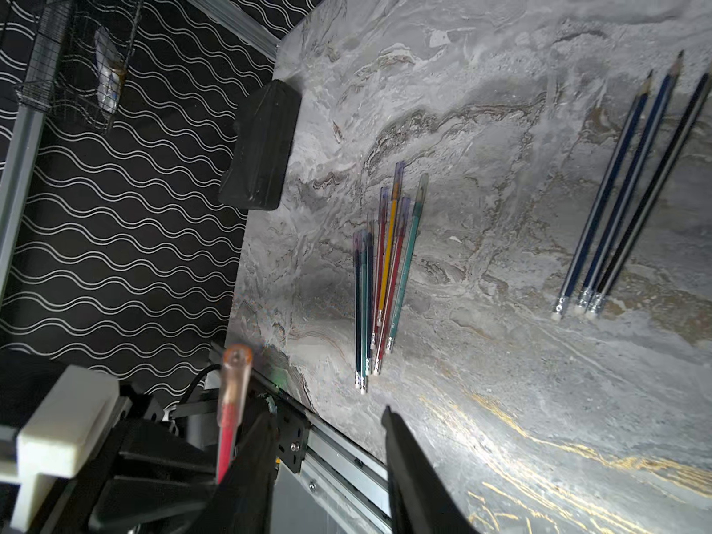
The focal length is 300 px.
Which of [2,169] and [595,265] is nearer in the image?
[595,265]

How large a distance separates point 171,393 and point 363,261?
22.29 inches

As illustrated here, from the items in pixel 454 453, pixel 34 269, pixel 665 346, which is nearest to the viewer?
pixel 665 346

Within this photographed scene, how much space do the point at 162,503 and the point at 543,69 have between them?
0.435 m

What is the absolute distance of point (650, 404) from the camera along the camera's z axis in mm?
215

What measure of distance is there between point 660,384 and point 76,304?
0.791 meters

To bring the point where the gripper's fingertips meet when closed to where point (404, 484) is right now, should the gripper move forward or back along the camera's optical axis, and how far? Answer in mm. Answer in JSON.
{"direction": "back", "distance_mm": 29}

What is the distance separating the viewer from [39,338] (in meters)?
0.492

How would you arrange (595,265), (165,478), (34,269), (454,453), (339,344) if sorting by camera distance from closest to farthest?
(165,478), (595,265), (454,453), (339,344), (34,269)

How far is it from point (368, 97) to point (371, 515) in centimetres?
51.8

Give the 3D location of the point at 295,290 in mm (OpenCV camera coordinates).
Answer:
(-107, 37, 510)

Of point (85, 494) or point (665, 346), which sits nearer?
point (85, 494)

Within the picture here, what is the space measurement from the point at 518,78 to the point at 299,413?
47.5 centimetres

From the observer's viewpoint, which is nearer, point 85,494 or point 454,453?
point 85,494

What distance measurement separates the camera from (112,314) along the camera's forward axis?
565mm

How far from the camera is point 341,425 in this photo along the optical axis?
15.44 inches

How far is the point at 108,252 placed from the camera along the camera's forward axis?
555 millimetres

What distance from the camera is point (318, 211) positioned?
501 mm

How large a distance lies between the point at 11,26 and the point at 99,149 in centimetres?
20.0

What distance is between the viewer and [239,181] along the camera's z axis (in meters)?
0.595

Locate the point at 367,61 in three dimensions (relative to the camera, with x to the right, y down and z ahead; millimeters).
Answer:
(16, -307, 475)

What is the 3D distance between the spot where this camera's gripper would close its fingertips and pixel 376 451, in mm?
295

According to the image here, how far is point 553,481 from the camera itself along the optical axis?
242mm

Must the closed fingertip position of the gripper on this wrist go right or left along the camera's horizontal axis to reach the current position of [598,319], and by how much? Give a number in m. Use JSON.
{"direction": "right", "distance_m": 0.187}

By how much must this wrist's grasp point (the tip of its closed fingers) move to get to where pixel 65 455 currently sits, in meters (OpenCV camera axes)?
(-0.112, 0.023, 0.019)

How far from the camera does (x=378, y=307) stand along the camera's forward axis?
0.372 meters

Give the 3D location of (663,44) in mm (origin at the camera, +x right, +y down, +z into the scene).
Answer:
(228, -155, 238)
